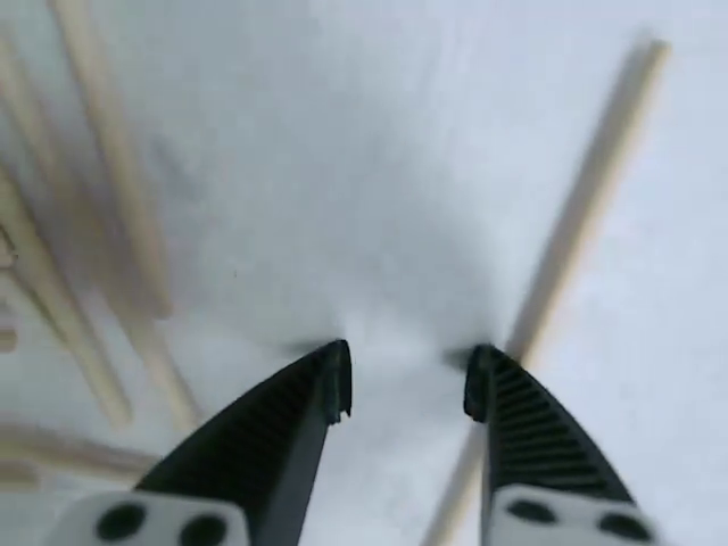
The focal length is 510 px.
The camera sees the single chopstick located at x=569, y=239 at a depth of 12.8 cm.
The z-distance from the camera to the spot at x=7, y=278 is 12.9 cm.
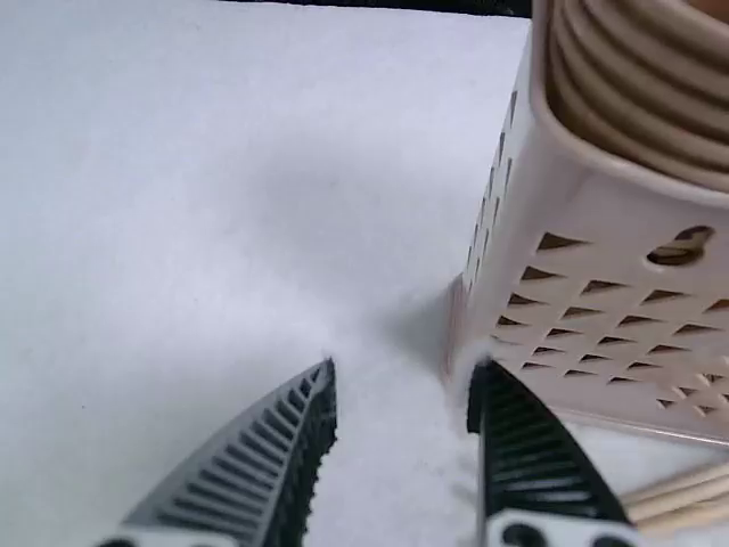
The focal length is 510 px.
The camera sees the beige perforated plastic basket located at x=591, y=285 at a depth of 13.3 cm.
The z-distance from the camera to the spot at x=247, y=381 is 23.8 cm.
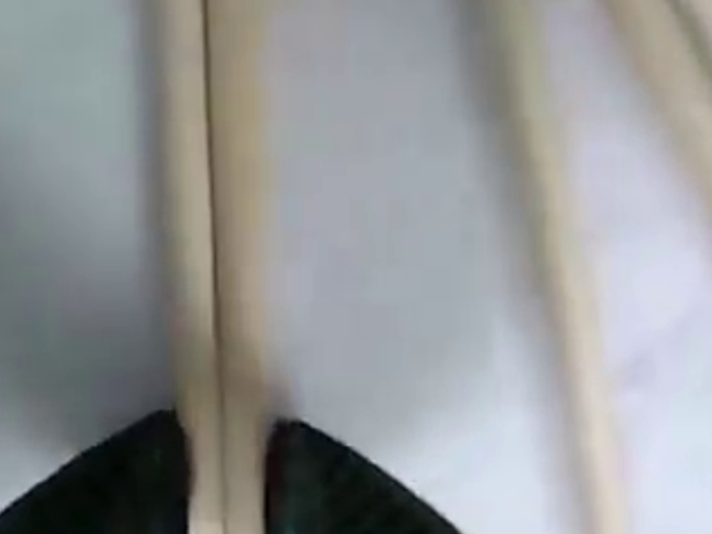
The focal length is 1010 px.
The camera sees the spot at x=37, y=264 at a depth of 13.1 cm.
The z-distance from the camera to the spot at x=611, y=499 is 15.3 cm.
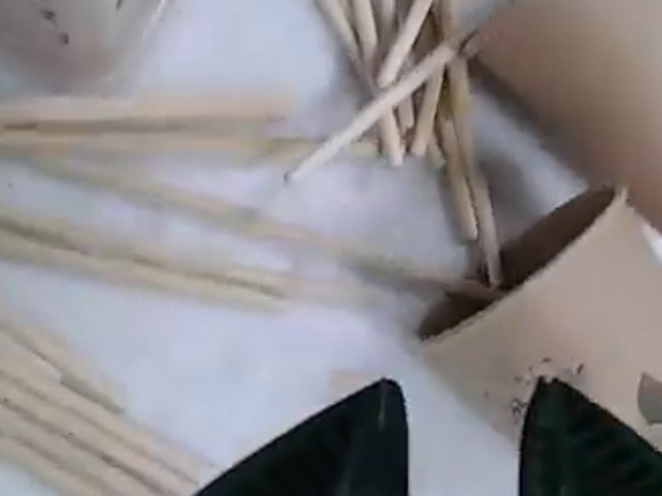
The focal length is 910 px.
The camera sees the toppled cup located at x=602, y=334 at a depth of 22.4 cm.
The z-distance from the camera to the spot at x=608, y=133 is 25.6 cm.
